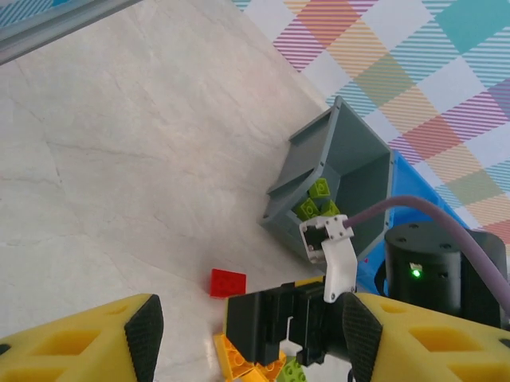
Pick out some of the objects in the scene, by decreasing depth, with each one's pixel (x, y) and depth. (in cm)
- gray plastic bin: [337, 146], 58.5 cm
- green toy block: [319, 189], 54.9 cm
- gray plastic bin: [27, 26], 39.1 cm

